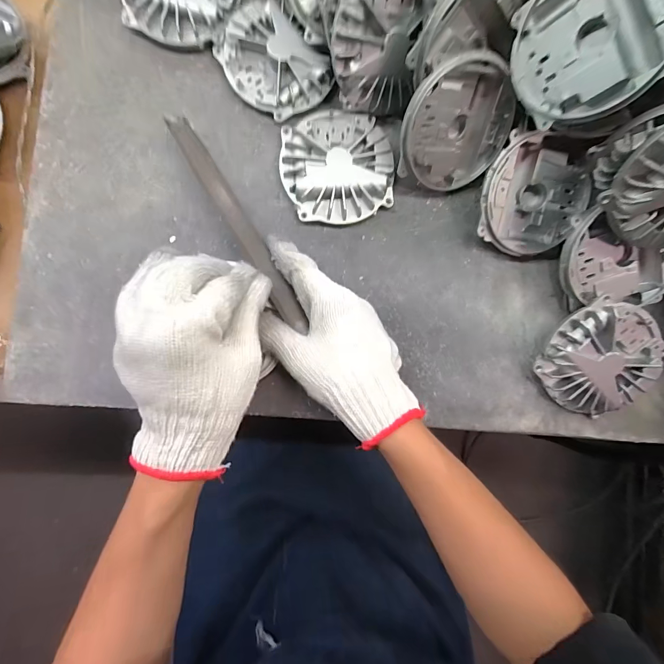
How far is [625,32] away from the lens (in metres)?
0.271

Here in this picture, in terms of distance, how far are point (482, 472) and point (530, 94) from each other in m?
1.508

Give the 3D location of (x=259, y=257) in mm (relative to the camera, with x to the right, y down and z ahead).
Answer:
(-62, -63, 318)

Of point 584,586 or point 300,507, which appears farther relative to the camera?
point 584,586

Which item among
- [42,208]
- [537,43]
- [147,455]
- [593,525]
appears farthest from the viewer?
[593,525]

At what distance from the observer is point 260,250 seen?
0.323 m

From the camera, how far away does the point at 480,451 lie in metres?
1.532

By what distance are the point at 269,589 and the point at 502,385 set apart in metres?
0.333

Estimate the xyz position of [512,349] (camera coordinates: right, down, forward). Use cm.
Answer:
(18.3, 1.8, 37.9)

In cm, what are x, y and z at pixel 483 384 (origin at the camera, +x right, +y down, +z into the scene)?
(15.1, 5.2, 37.1)

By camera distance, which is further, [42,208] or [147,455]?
[42,208]

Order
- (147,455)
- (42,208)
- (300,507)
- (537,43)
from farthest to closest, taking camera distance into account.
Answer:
(300,507) > (42,208) > (537,43) > (147,455)

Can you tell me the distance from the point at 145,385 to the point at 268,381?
131mm

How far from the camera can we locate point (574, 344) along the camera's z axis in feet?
1.132

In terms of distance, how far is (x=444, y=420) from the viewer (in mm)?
365

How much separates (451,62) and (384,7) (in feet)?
0.281

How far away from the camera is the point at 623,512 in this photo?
3.873 ft

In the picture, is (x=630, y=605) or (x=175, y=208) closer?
(x=175, y=208)

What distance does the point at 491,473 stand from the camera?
1515 millimetres

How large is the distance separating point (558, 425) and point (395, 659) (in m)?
0.258

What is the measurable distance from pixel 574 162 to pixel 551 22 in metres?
0.115

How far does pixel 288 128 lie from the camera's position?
0.361 metres

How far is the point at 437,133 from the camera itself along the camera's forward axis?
33.2 centimetres
